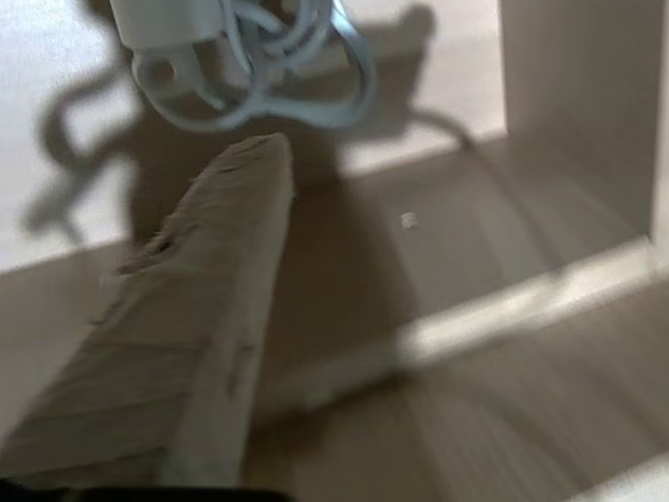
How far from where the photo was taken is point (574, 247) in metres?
0.260

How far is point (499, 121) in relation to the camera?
0.331 metres

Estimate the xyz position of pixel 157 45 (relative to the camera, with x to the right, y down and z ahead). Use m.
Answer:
(-0.064, -0.076, 0.258)

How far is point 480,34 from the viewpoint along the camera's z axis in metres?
0.308

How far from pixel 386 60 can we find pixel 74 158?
13.8cm

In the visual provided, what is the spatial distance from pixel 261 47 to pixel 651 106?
0.156m

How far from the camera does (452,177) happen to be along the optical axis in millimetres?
313

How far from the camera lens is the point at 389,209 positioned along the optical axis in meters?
0.303

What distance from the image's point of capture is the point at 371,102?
0.308 m

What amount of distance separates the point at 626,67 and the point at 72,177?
22.6 cm

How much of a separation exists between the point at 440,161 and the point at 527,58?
64mm

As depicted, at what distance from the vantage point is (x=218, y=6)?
25.9 centimetres

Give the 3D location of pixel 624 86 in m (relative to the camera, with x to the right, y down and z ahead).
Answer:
(0.105, -0.060, 0.233)

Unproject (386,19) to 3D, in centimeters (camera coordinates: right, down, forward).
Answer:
(2.3, -10.3, 29.7)

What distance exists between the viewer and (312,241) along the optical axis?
296mm

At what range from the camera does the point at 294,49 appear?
28.4cm

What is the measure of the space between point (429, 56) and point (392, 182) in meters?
0.061

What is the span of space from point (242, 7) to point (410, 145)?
10.3 centimetres
